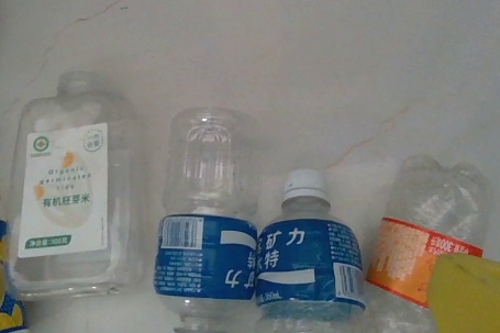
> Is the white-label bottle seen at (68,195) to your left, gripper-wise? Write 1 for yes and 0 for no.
1
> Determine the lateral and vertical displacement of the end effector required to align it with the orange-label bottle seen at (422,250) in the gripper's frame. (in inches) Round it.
5 right and 4 down
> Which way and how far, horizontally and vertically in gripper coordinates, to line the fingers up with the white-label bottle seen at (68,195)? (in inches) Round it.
4 left and 4 down
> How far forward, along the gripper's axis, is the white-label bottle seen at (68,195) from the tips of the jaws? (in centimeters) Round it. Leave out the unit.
16
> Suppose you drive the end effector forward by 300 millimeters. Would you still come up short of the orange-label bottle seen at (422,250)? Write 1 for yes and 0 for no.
0
